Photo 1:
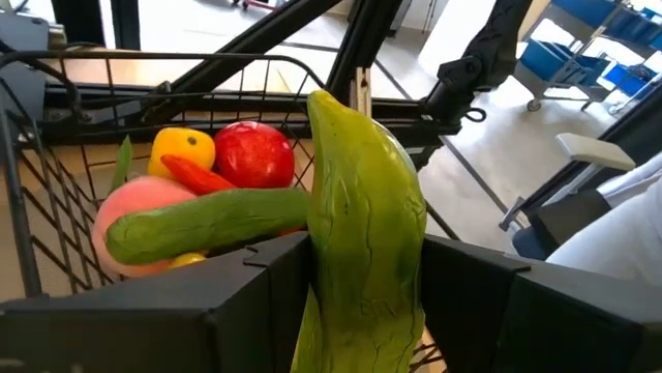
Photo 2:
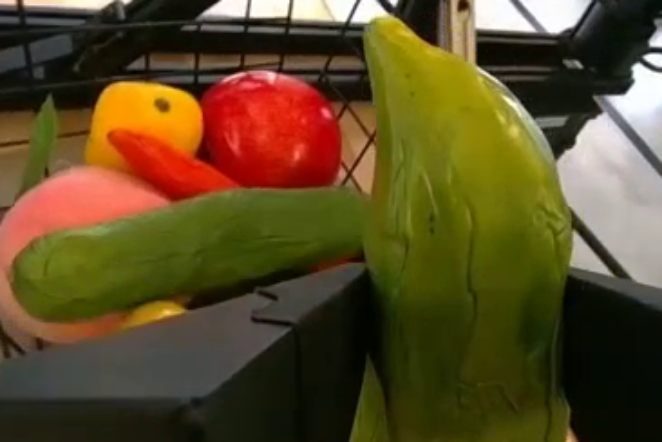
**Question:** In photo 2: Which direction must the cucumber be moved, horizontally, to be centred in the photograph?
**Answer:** right

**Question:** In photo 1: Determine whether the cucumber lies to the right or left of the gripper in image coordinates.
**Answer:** left

